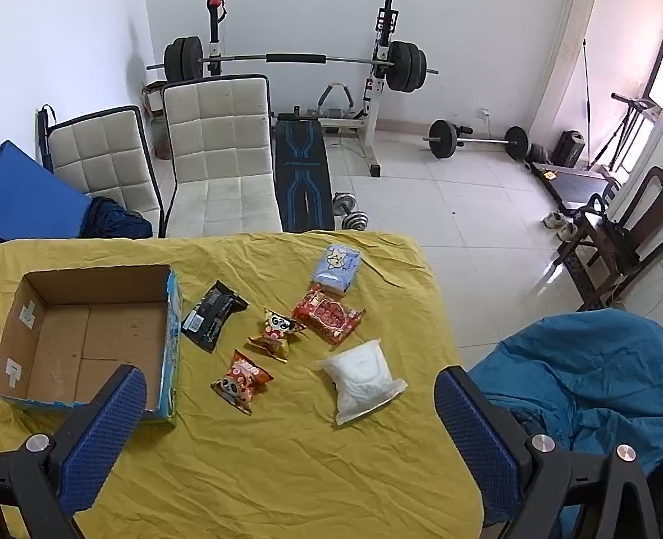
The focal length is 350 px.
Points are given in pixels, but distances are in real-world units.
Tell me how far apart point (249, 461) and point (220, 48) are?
2005 mm

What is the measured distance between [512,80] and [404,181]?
132.1 centimetres

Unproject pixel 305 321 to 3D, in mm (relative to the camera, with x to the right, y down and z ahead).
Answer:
(-45, 93, 614)

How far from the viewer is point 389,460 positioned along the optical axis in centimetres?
48.0

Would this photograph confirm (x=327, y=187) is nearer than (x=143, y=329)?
No

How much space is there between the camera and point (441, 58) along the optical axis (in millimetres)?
1992

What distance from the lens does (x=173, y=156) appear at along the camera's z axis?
116.4 centimetres

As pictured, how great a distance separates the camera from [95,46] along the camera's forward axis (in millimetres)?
1046

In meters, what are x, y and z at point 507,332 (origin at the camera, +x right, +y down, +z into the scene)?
(0.874, 0.305, 1.526)

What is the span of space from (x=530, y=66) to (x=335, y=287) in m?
2.615

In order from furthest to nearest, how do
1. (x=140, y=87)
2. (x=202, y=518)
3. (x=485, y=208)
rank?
(x=485, y=208) → (x=140, y=87) → (x=202, y=518)

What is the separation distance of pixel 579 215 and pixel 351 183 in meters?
1.720

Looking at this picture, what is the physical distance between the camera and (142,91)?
1.693 meters

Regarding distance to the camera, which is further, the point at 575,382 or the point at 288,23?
the point at 288,23

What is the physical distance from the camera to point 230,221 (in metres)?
1.153

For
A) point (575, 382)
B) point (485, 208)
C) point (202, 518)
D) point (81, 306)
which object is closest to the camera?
point (202, 518)

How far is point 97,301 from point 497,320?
1636 millimetres

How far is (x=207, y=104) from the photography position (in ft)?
3.530

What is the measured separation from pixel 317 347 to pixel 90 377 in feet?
1.354

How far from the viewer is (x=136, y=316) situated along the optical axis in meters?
0.562

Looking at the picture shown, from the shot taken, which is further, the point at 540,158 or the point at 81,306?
the point at 540,158

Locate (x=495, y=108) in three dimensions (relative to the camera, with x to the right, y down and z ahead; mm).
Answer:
(1367, -1277, 2353)

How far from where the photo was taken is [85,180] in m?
0.982
